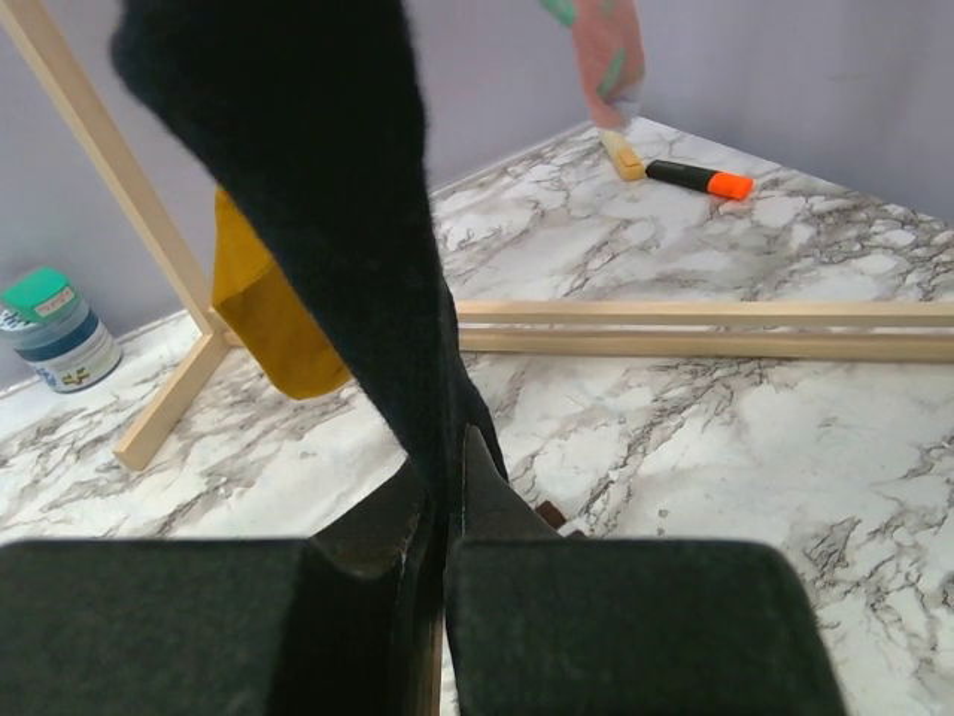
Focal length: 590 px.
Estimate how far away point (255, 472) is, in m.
0.405
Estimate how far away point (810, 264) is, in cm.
46.8
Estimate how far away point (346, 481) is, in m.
0.387
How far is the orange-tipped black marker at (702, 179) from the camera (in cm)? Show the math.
True size ≈ 10.8 cm
Edge pixels: (646, 167), (751, 190)
Apparent size = √((751 − 646)² + (190 − 167)²) = 107 px
Depth = focal length × true size ÷ apparent size = 590 × 10.8 ÷ 107 = 59.6 cm
